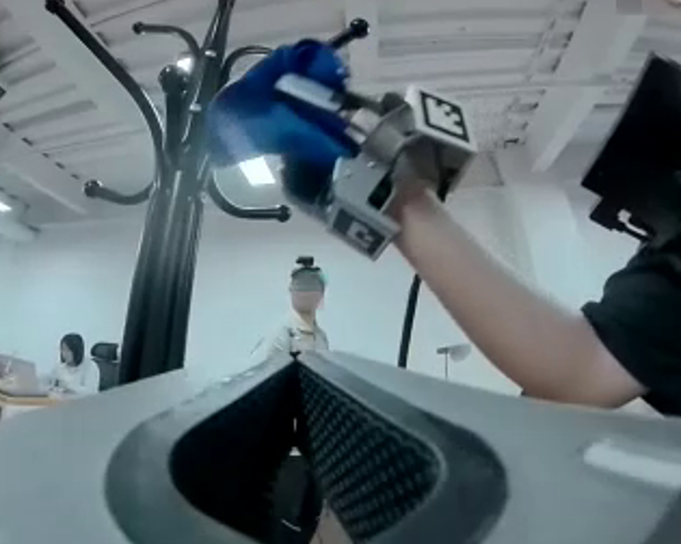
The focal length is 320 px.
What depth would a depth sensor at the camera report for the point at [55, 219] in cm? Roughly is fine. 346cm
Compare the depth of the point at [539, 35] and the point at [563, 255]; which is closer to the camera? The point at [539, 35]
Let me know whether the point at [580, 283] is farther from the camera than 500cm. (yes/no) No
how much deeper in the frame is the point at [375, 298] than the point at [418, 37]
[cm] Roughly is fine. 120cm
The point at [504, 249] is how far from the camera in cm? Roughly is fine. 301cm
